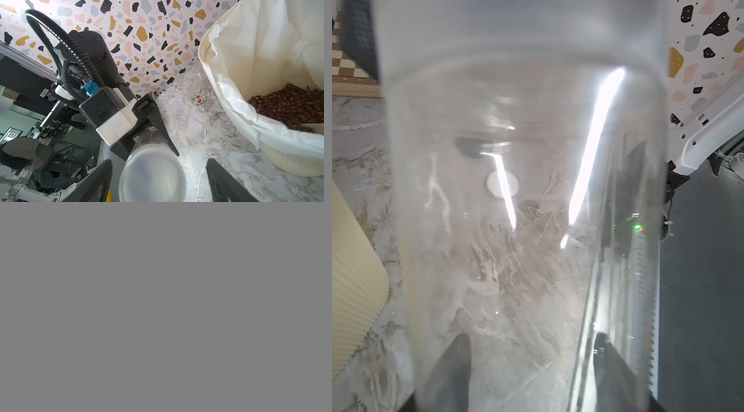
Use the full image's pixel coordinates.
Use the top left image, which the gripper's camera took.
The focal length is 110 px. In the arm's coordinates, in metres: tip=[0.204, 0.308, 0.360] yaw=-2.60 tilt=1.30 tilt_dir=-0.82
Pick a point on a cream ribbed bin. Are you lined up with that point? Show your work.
Cream ribbed bin: pixel (289, 167)
Spot straight below the gripper: (240, 200)
Error right in the image ~ 0.121 m
Error up in the image ~ 0.043 m
Image right, in the arm's axes = (cos(yaw), sin(yaw)) = (cos(-2.60), sin(-2.60)) = (-0.857, -0.516)
Image up, in the arm's axes = (-sin(yaw), cos(yaw)) = (0.516, -0.857)
Move = error right * image right + error up * image up = 0.121 * (-0.857, -0.516) + 0.043 * (0.516, -0.857) = (-0.082, -0.099) m
Target = tip + move = (0.204, 0.308) + (-0.082, -0.099) = (0.122, 0.209) m
Length of the move = sqrt((-0.082)**2 + (-0.099)**2) = 0.129 m
Lined up (within 0.02 m)? 0.129 >= 0.02, so no
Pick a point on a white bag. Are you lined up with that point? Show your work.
White bag: pixel (245, 61)
Spot straight below the gripper: (240, 200)
Error right in the image ~ 0.142 m
Error up in the image ~ 0.218 m
Image right, in the arm's axes = (cos(yaw), sin(yaw)) = (cos(-2.60), sin(-2.60)) = (-0.857, -0.516)
Image up, in the arm's axes = (-sin(yaw), cos(yaw)) = (0.516, -0.857)
Move = error right * image right + error up * image up = 0.142 * (-0.857, -0.516) + 0.218 * (0.516, -0.857) = (-0.009, -0.260) m
Target = tip + move = (0.204, 0.308) + (-0.009, -0.260) = (0.195, 0.048) m
Length of the move = sqrt((-0.009)**2 + (-0.260)**2) = 0.260 m
Lined up (within 0.02 m)? 0.260 >= 0.02, so no
